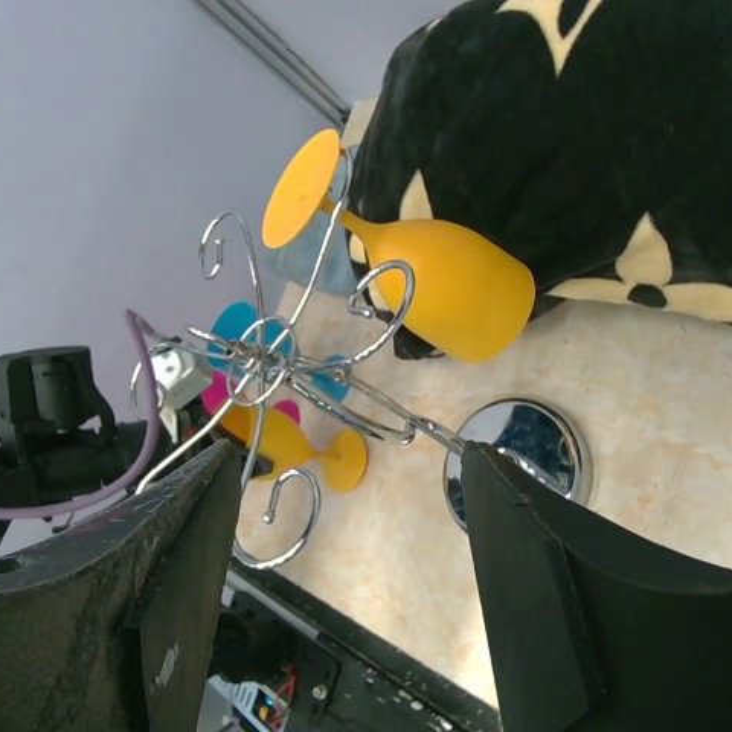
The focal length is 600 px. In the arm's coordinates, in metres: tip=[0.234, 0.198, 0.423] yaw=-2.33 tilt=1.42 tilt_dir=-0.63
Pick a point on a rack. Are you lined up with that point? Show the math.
Rack: at (281, 354)
Spot straight below the gripper: (716, 610)
Gap right in the picture ≈ -0.136 m
Gap up in the picture ≈ 0.122 m
Picture right, in the arm's axes = (cos(yaw), sin(yaw)) = (cos(-2.33), sin(-2.33)) = (-0.688, -0.725)
Picture up, in the arm's axes = (-sin(yaw), cos(yaw)) = (0.725, -0.688)
Move = gap right × picture right + gap up × picture up = -0.136 × (-0.688, -0.725) + 0.122 × (0.725, -0.688) = (0.182, 0.015) m
Target = tip + move = (0.234, 0.198) + (0.182, 0.015) = (0.416, 0.213) m
Distance to move = √(0.182² + 0.015²) = 0.183 m
Lined up (within 0.02 m)? 0.183 ≥ 0.02, so no
